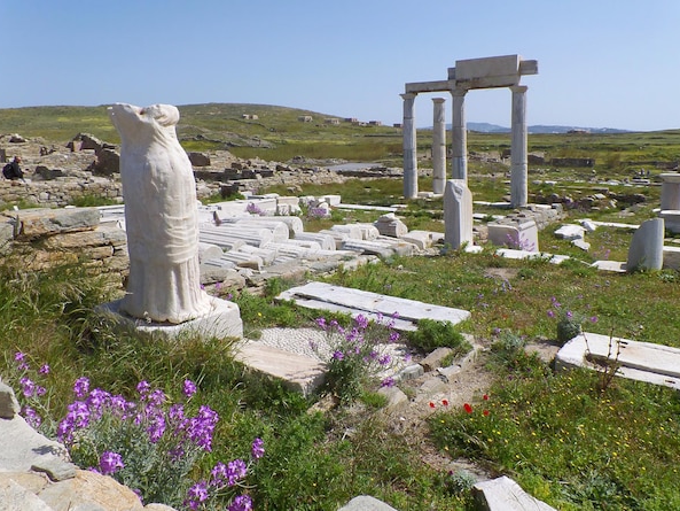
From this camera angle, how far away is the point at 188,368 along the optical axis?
15.3 feet

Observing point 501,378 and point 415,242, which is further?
point 415,242

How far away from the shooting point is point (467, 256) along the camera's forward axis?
444 inches

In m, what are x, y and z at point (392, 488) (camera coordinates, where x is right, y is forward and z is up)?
(0.34, 3.76, -1.51)

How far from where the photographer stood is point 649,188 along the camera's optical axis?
83.7ft

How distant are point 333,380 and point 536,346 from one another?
2612 millimetres

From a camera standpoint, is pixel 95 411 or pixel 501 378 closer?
pixel 95 411

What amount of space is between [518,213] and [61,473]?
16.8 meters

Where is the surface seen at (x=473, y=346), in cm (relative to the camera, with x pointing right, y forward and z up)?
(141, 615, -96)

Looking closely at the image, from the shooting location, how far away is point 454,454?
423cm

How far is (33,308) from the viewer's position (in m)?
4.90

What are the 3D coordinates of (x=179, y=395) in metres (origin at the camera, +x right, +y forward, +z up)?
(-1.17, 4.26, -1.02)

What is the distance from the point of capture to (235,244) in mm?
10463

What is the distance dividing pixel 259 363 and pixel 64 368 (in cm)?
153

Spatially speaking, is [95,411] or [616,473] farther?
[616,473]

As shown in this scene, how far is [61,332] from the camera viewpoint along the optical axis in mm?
4808

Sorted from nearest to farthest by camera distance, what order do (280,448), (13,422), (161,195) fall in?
(13,422)
(280,448)
(161,195)

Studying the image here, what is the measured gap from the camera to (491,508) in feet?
11.3

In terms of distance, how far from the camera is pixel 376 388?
5.04m

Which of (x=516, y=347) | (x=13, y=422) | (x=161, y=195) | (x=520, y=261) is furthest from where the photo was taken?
(x=520, y=261)

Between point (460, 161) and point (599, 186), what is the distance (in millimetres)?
8508

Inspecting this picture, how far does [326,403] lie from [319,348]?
4.66 feet

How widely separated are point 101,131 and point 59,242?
63.6 m
